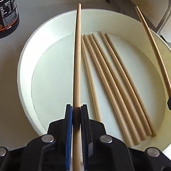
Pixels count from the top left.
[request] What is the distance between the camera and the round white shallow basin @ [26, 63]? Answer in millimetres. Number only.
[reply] 222
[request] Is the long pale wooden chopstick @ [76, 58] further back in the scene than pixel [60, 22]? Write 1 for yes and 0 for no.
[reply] 0
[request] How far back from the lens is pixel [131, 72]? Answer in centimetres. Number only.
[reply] 30.1
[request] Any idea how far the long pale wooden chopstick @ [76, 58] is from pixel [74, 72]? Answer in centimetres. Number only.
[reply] 1.5
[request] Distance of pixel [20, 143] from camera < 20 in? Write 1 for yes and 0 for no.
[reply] 1
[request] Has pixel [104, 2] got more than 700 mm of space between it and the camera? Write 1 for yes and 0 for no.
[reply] 0
